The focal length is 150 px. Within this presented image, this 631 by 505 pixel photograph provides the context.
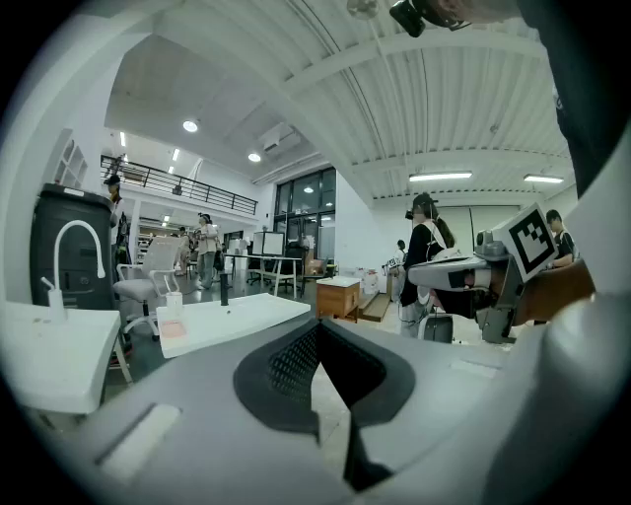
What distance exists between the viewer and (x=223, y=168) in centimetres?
523.7

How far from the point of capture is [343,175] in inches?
100.77

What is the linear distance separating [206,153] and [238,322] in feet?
22.370

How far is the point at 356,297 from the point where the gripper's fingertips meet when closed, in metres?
1.996

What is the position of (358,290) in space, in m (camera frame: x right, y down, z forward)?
(0.557, 0.549, 2.029)

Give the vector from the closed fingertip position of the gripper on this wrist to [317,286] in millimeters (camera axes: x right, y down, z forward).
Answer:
(-18, 372, 1672)

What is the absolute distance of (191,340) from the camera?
35.3cm

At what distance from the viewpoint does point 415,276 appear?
17.9cm

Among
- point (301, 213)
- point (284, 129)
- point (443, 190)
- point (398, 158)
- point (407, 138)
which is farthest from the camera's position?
point (301, 213)

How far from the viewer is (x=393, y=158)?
7.202ft

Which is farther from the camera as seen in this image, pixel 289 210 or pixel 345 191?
pixel 289 210

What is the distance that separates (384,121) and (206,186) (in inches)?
247.15

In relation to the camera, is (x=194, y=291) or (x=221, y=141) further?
(x=221, y=141)

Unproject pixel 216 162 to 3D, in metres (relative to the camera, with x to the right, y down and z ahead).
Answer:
(-4.081, -3.570, 4.743)

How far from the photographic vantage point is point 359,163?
2516 mm

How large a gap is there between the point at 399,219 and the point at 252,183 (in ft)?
21.377

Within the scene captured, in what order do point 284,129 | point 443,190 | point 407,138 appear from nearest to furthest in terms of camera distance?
point 407,138
point 443,190
point 284,129

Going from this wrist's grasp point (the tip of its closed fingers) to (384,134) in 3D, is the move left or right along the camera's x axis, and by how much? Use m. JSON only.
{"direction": "right", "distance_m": 0.944}

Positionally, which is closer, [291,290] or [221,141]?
[291,290]

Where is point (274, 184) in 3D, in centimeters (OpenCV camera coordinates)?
(-205.7, -310.9, 645.8)

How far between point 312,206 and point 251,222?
9.487ft

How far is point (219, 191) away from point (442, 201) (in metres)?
7.772

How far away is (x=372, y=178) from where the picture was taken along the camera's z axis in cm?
300.2

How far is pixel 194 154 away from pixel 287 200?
4322mm

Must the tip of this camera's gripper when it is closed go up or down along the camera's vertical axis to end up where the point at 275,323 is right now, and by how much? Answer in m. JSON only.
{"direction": "down", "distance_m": 0.280}

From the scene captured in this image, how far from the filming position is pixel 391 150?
2053 mm

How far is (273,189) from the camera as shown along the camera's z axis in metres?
6.417
